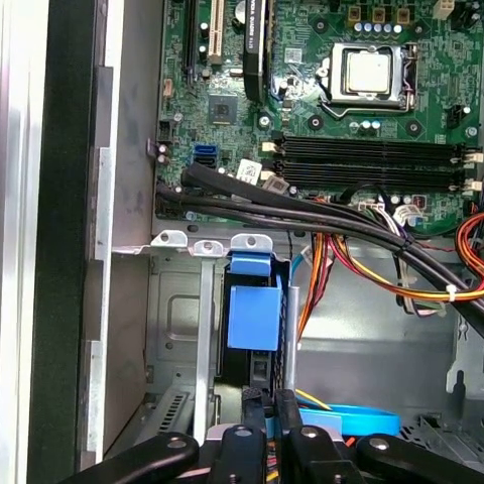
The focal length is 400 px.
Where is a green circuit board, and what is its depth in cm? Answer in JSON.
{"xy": [451, 54], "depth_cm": 30.3}
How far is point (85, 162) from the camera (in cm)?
15.1
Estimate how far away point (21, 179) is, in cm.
33.0
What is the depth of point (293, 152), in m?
0.300
